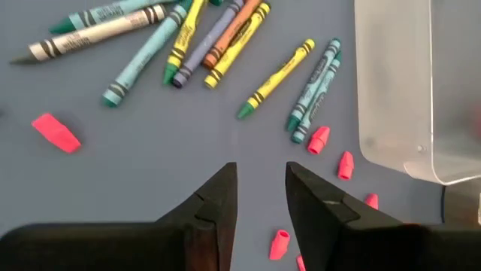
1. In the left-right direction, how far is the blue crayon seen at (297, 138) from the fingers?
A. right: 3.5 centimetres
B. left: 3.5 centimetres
A
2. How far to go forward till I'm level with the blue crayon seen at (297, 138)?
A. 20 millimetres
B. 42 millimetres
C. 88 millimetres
C
